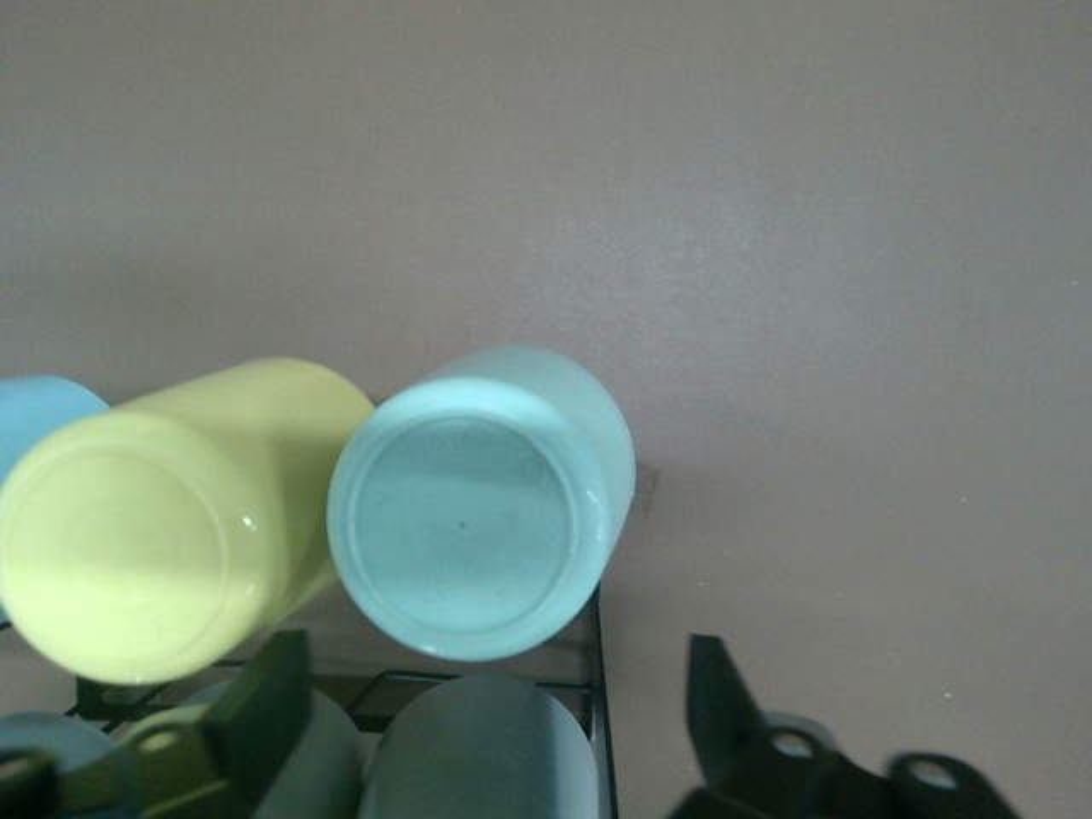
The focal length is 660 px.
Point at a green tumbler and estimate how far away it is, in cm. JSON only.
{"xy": [478, 521], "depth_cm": 12.9}
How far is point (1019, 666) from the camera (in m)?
0.291
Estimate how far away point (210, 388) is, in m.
0.145
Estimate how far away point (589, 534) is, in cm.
12.5
